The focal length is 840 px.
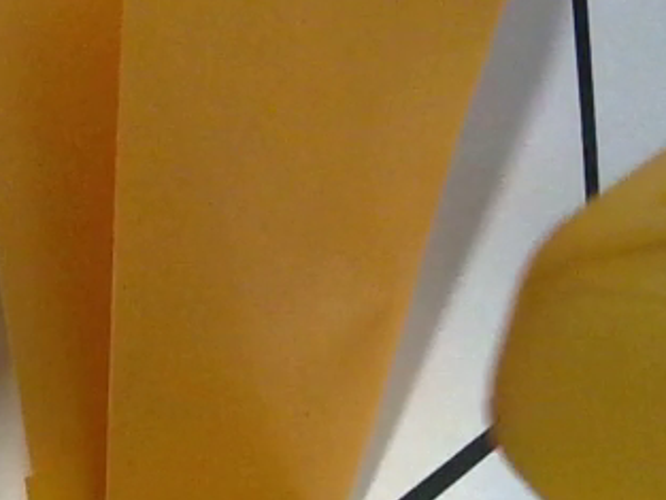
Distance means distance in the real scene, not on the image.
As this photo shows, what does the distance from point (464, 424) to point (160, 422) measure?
0.168 feet

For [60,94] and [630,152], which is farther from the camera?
[630,152]

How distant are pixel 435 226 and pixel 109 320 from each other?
46 millimetres

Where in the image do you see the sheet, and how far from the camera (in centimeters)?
[271,198], 8.0 centimeters

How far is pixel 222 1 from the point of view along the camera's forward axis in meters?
0.072

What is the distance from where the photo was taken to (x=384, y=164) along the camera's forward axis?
0.299 feet

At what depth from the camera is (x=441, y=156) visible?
10.0cm

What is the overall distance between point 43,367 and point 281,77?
3.3 cm

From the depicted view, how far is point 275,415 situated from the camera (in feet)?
0.279

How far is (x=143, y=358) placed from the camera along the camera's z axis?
2.87 inches

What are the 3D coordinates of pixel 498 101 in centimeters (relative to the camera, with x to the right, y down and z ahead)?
(2.1, -1.9, 10.9)

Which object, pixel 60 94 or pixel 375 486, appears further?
pixel 375 486

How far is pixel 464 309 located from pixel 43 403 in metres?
0.059

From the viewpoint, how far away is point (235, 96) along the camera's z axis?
7.4 cm

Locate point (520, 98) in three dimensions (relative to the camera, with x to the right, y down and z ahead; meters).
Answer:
(0.024, -0.020, 0.113)

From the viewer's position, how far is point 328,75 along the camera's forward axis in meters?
0.082

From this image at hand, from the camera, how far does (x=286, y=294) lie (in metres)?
0.083

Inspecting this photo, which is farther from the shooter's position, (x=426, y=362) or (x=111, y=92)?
(x=426, y=362)
